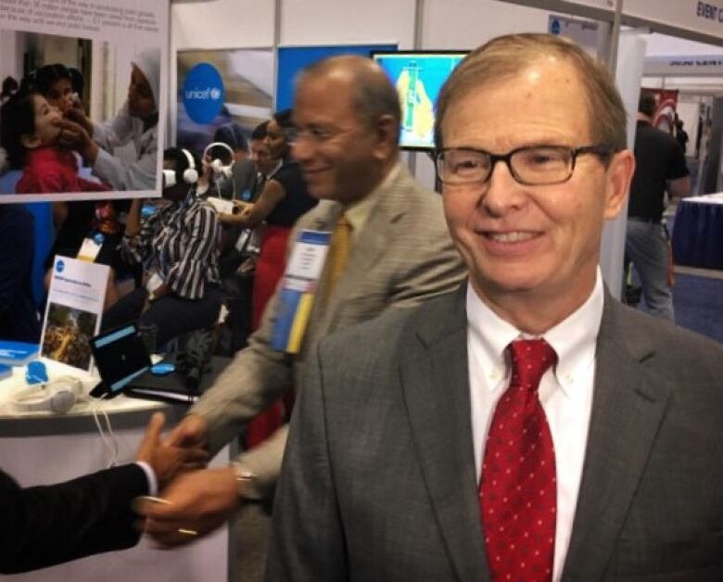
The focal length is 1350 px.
(1) Guess the length of the name badge seen at column 298, row 290.
Solution: 22cm
(2) The flat screen monitor or the name badge seen at column 298, row 290: which one is farther away from the camera?
Solution: the flat screen monitor
(3) I'd like the distance from the camera to the white headphone seen at column 48, row 396.
Solution: 302cm
